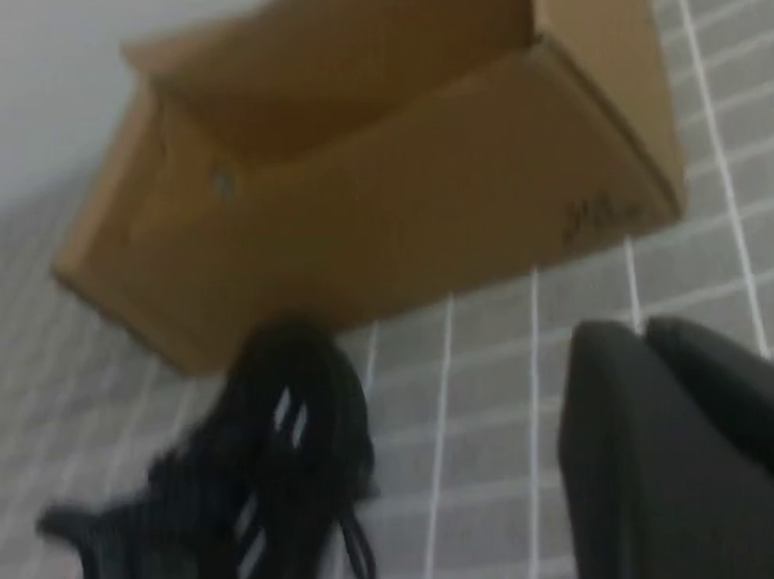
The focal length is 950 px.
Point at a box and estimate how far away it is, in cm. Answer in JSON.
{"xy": [405, 198], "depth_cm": 45.6}
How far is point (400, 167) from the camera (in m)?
0.441
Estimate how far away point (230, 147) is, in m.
0.735
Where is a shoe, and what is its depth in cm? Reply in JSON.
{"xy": [246, 466], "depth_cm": 48.7}
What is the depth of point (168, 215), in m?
0.645
